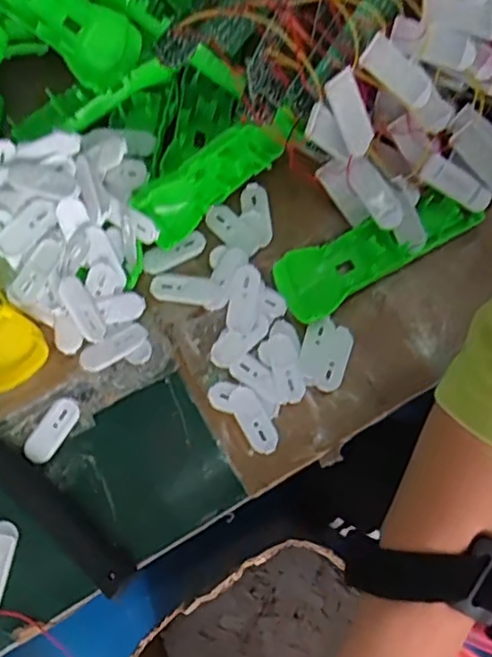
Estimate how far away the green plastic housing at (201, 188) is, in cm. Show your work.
Edge pixels: (152, 220), (288, 117)
True size ≈ 11.7 cm
Size in pixels = √((288 - 152)² + (220 - 117)²) = 171 px
Focal length ≈ 610 px
Depth = focal length · true size / size in pixels = 610 · 11.7 / 171 = 41.7 cm
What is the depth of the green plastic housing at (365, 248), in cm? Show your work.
Edge pixels: (283, 298), (449, 199)
True size ≈ 14.2 cm
Size in pixels = √((449 - 283)² + (298 - 199)²) = 193 px
Depth = focal length · true size / size in pixels = 610 · 14.2 / 193 = 44.9 cm
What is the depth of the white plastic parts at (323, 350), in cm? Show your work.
Edge pixels: (330, 317), (308, 386)
True size ≈ 5.2 cm
Size in pixels = √((330 - 308)² + (386 - 317)²) = 72 px
Depth = focal length · true size / size in pixels = 610 · 5.2 / 72 = 44.1 cm
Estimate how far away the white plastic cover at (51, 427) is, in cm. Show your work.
Edge pixels: (75, 400), (31, 461)
True size ≈ 5.2 cm
Size in pixels = √((75 - 31)² + (461 - 400)²) = 75 px
Depth = focal length · true size / size in pixels = 610 · 5.2 / 75 = 42.3 cm
